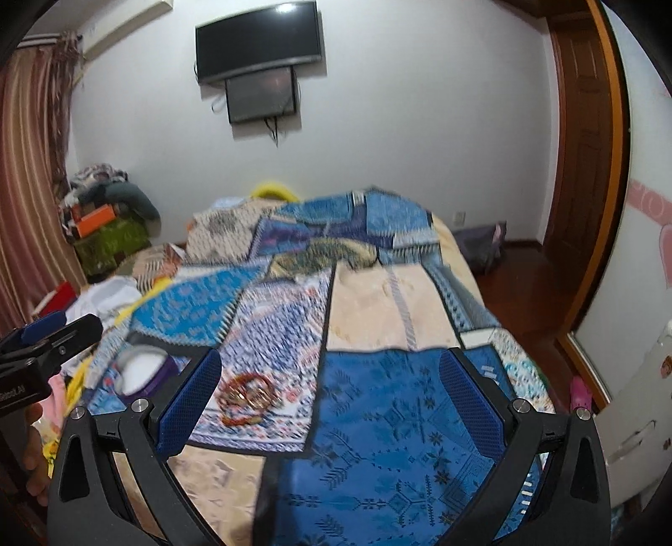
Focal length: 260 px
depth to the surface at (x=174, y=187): 1.468 m.
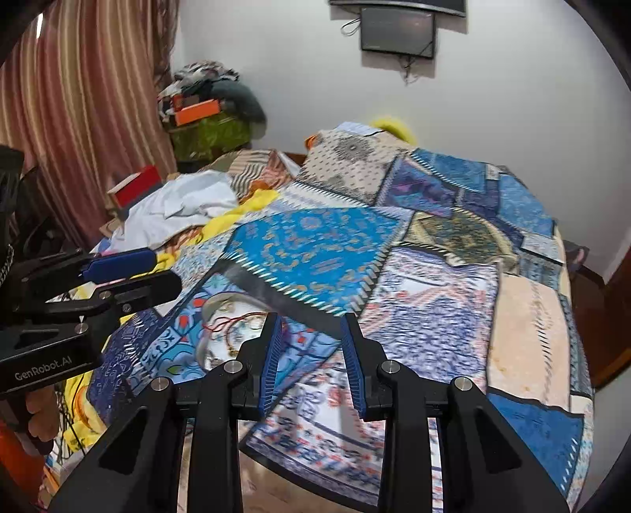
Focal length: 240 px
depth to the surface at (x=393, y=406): 0.061 m.
